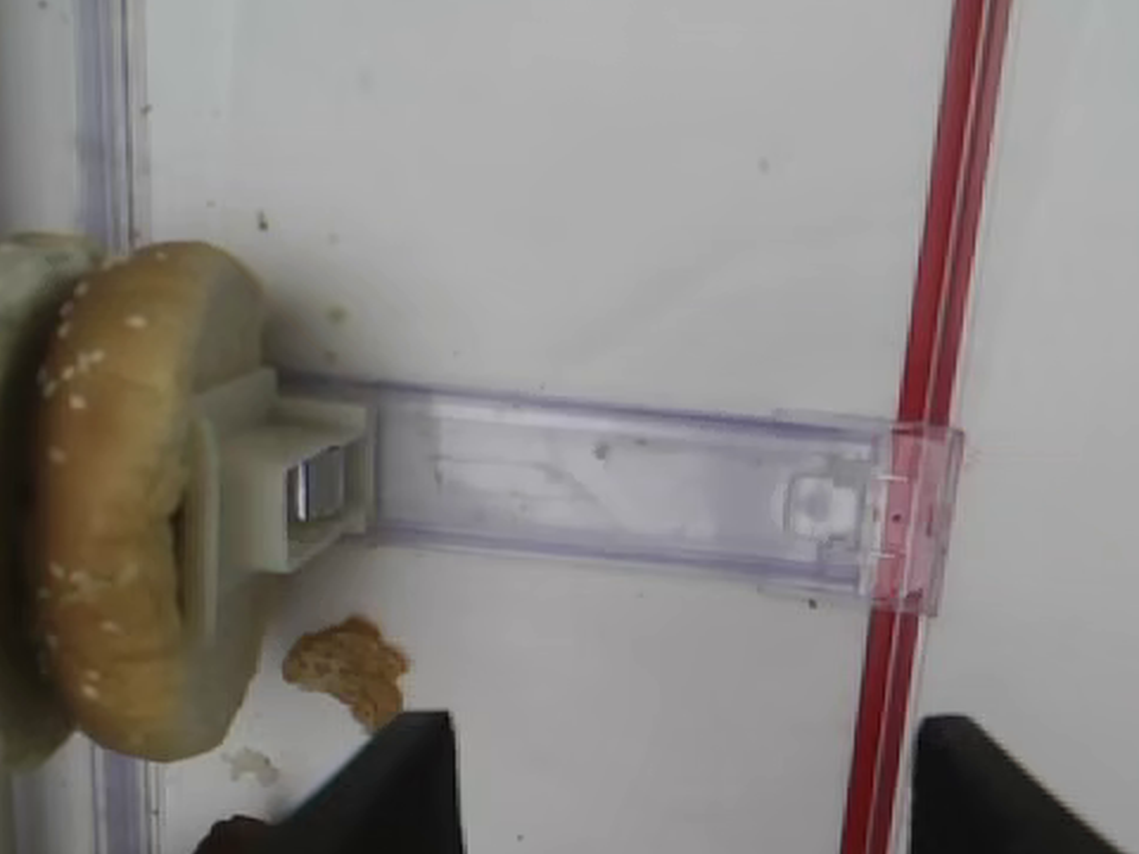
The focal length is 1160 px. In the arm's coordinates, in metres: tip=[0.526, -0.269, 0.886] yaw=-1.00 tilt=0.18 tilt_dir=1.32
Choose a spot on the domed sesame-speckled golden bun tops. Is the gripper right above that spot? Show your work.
Domed sesame-speckled golden bun tops: at (124, 499)
Where the gripper would land: (756, 506)
Gap right in the picture ≈ -0.083 m
Gap up in the picture ≈ 0.019 m
Picture right, in the arm's axes = (cos(yaw), sin(yaw)) = (cos(-1.00), sin(-1.00)) = (0.540, -0.841)
Picture up, in the arm's axes = (-sin(yaw), cos(yaw)) = (0.841, 0.540)
Move = gap right × picture right + gap up × picture up = -0.083 × (0.540, -0.841) + 0.019 × (0.841, 0.540) = (-0.029, 0.080) m
Goal = tip + move = (0.526, -0.269) + (-0.029, 0.080) = (0.497, -0.189) m
Length of the move = √((-0.029)² + 0.080²) = 0.085 m
Lined up (within 0.02 m)? 0.085 ≥ 0.02, so no
